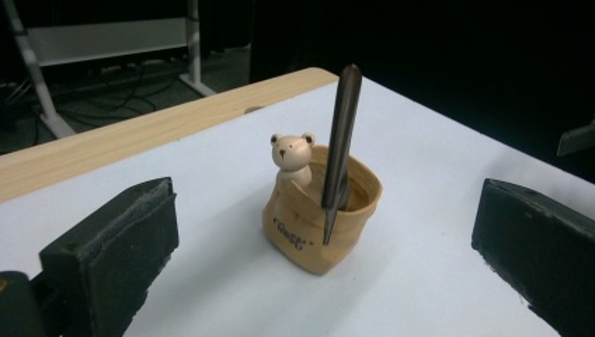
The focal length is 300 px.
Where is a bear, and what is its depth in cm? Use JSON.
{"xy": [292, 146], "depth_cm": 20.6}
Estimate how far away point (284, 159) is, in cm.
20.7
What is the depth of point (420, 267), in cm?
27.2
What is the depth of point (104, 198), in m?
0.269
